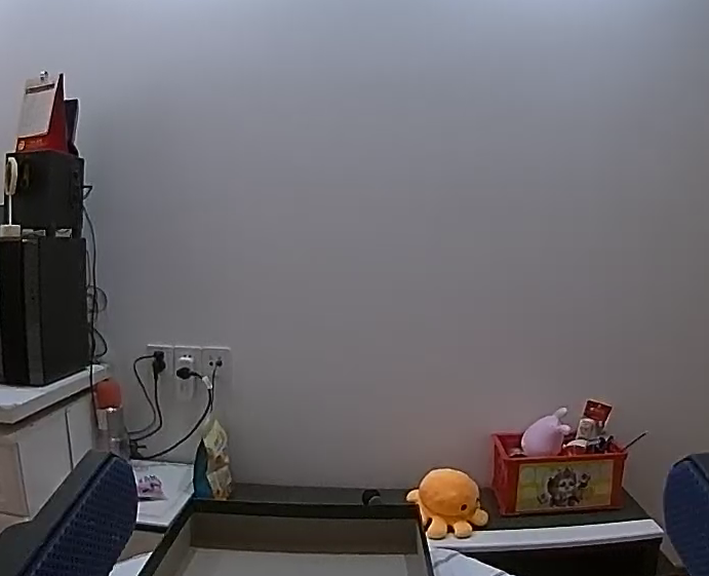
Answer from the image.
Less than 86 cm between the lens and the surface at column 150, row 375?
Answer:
No.
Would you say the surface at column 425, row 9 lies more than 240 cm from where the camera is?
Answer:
No.
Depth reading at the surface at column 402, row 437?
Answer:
170 cm.
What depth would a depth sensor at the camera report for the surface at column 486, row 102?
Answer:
166 cm.
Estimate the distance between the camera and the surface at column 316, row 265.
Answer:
169 cm.
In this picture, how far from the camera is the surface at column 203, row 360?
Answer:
171 cm.
